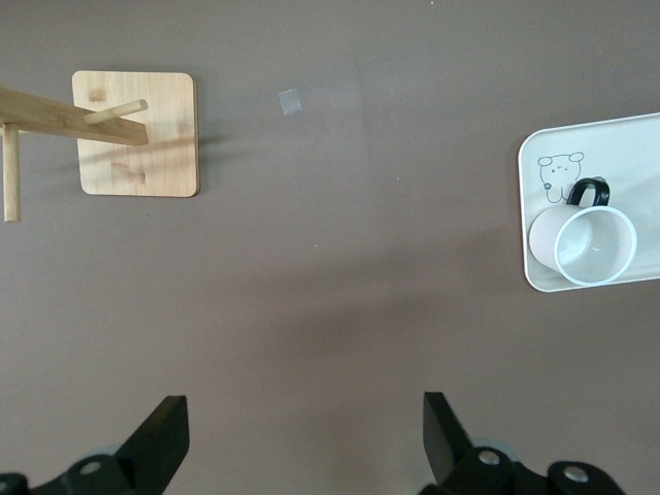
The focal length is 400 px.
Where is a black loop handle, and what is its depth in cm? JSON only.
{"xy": [601, 198], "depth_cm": 49.3}
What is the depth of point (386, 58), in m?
0.51
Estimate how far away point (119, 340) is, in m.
0.59
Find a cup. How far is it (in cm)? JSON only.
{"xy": [588, 244], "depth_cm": 54.5}
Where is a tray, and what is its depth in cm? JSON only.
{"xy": [617, 150], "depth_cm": 51.9}
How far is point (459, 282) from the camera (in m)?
0.56
